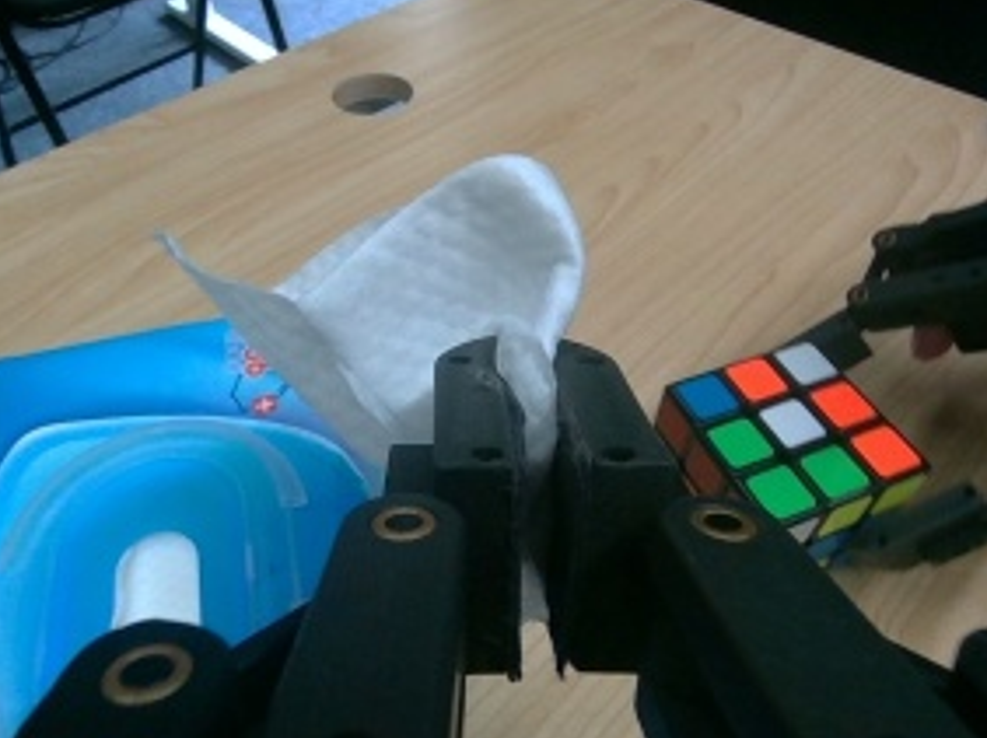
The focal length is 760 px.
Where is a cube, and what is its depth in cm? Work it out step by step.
Pixel: (775, 431)
Endpoints: (709, 371), (860, 522)
Size in pixels = √((860 − 709)² + (522 − 371)²) = 214 px
Real size ≈ 6.0 cm
Distance from the camera = focal length × real size ÷ size in pixels = 760 × 6.0 ÷ 214 = 21.3 cm
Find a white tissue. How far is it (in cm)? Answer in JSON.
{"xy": [351, 344], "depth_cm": 11.5}
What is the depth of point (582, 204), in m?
0.387
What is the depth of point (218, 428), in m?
0.210
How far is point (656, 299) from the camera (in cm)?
34.1
